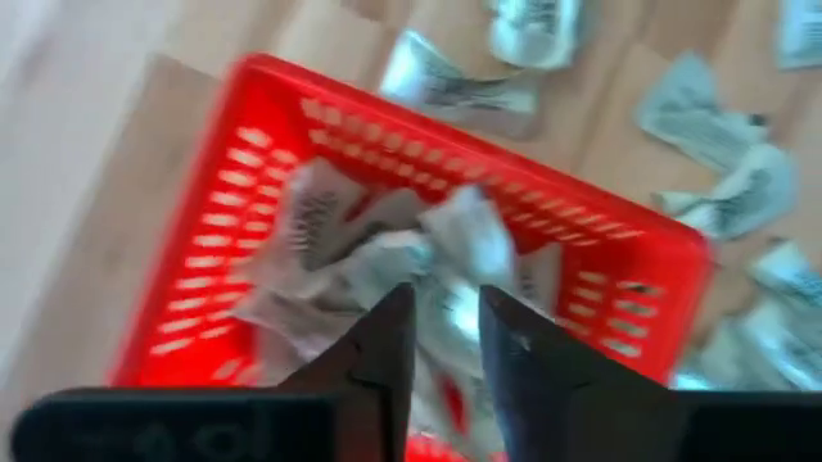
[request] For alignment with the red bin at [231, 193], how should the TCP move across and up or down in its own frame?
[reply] left 2.6 in, up 0.9 in
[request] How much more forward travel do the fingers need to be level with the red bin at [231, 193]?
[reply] about 1.1 in
